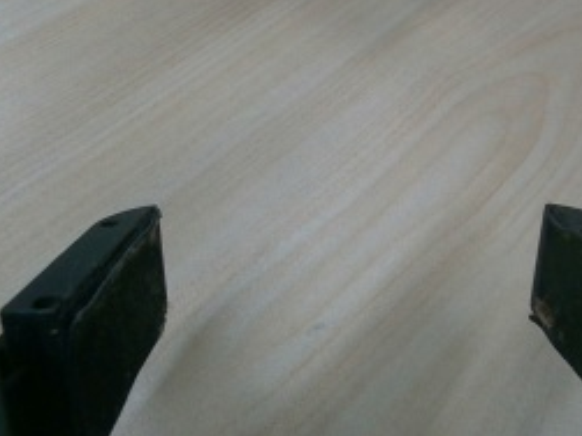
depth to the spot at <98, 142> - 5.6 inches
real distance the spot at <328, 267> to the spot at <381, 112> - 2.1 inches
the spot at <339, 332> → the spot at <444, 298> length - 1.1 inches
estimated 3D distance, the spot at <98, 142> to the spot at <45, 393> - 3.6 inches
